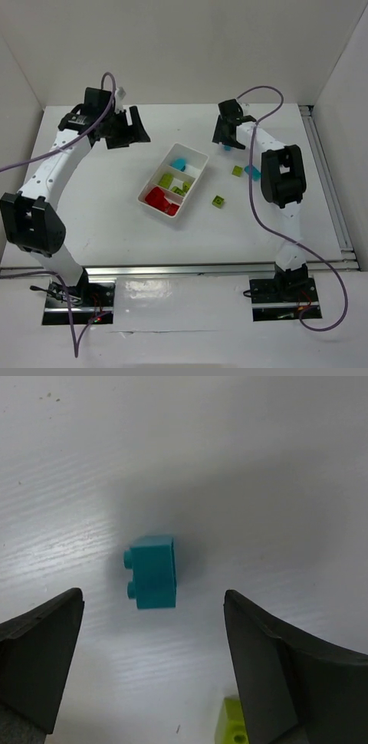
Give the horizontal offset in the image from the fingertips to the yellow-green brick at (233, 725). Use inches.
right by 1.8
